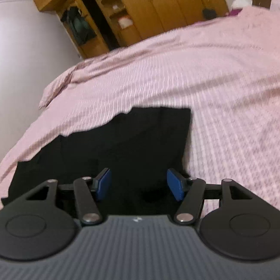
Work out how far the garment near x=127, y=146 is from the camera's viewpoint. Reply in plain English. Answer: The garment near x=127, y=146 sits about 0.28 m away.
Is it point x=32, y=100 or point x=115, y=5 that's farther from the camera? Reply in plain English. Answer: Probably point x=115, y=5.
Point x=205, y=243 is how far from the camera? Reply in plain English. Answer: Roughly 0.04 m.
